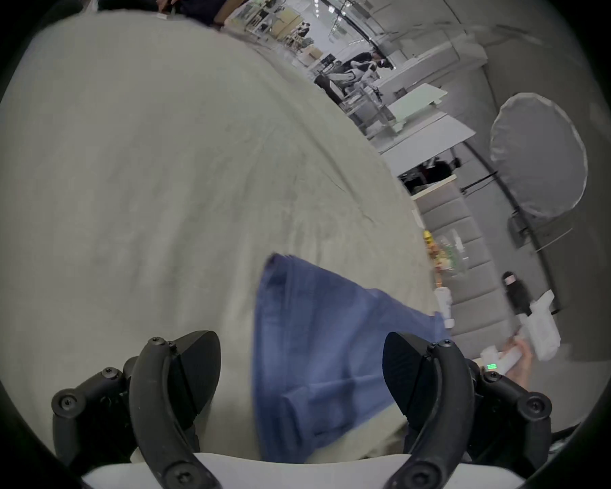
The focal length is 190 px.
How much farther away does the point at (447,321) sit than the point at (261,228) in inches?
23.4 inches
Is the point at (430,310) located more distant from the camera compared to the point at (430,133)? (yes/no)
No
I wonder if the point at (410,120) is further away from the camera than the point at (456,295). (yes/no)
Yes
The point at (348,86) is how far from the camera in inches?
118.2 inches
